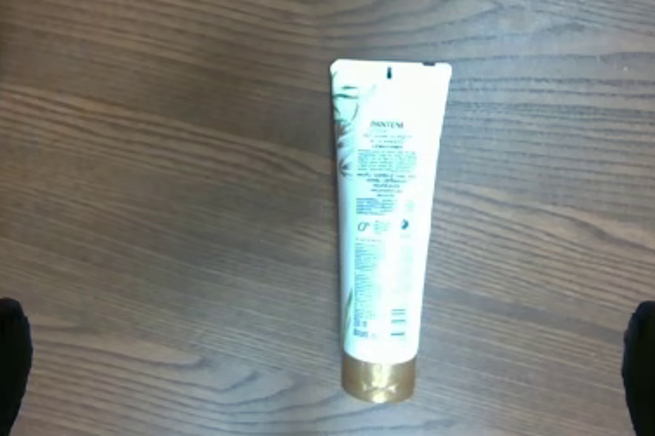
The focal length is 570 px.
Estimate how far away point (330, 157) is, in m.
0.384
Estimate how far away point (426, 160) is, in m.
0.362
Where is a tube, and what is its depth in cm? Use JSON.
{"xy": [386, 228], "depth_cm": 35.1}
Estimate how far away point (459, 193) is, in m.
0.380
